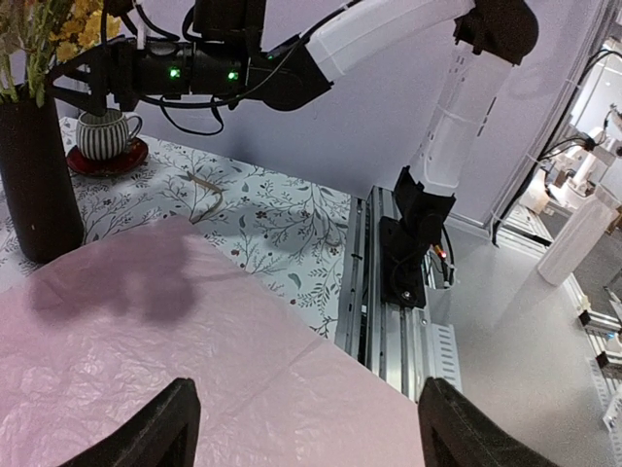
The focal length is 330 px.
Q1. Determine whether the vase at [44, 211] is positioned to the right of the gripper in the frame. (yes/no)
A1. no

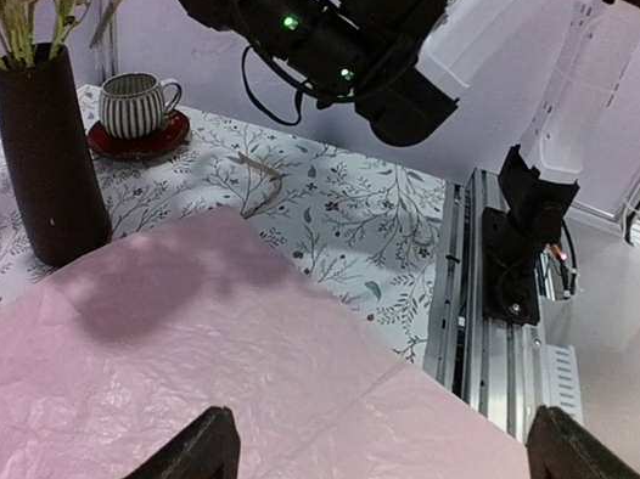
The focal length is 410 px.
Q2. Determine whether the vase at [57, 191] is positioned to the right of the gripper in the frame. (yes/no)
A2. no

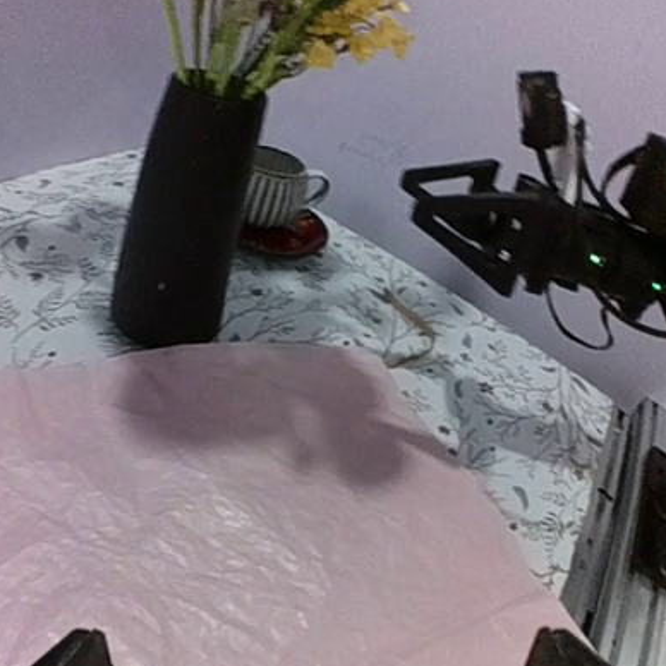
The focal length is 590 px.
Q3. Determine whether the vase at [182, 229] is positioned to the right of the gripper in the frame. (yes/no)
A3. no

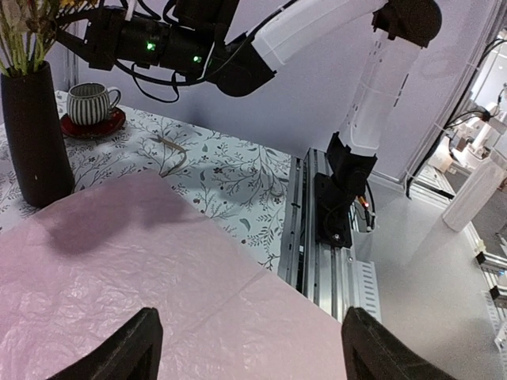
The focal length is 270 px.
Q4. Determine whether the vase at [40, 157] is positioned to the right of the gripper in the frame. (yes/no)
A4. no

